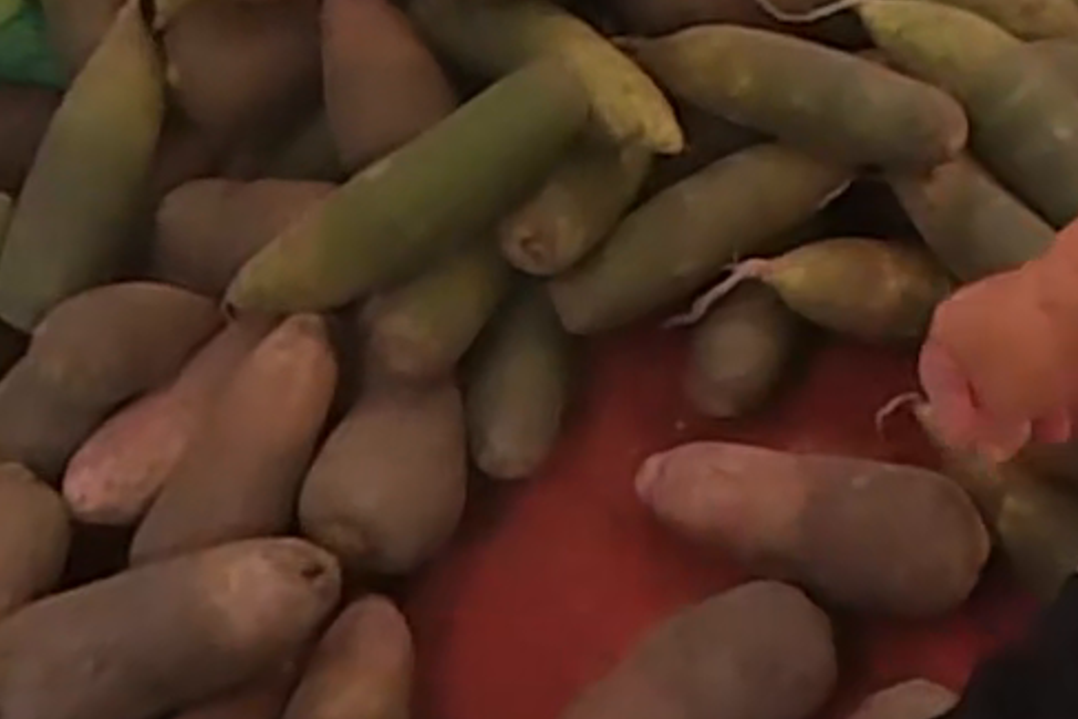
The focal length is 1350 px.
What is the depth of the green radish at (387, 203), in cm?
69.4
